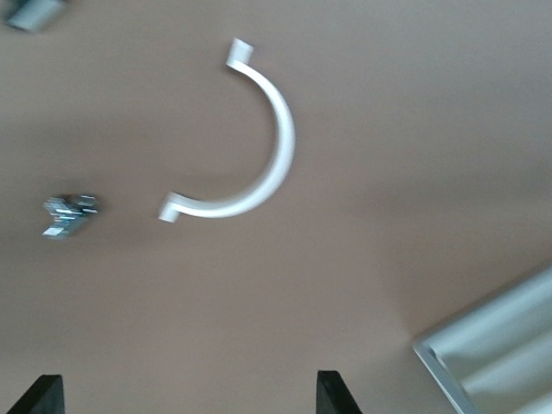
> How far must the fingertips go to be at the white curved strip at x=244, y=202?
12.0 inches
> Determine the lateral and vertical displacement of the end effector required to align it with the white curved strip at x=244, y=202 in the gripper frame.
right by 1.4 inches; up by 2.2 inches
